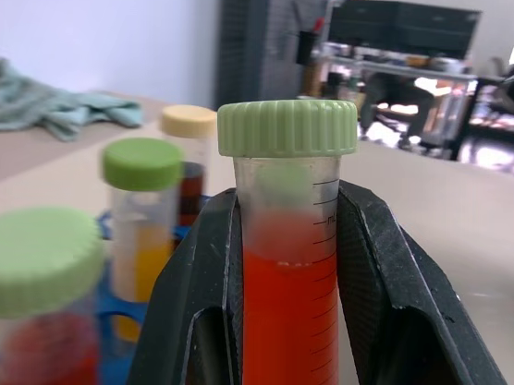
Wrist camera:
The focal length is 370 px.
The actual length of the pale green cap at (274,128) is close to 1.3 in.
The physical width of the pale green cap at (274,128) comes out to 0.5 in.
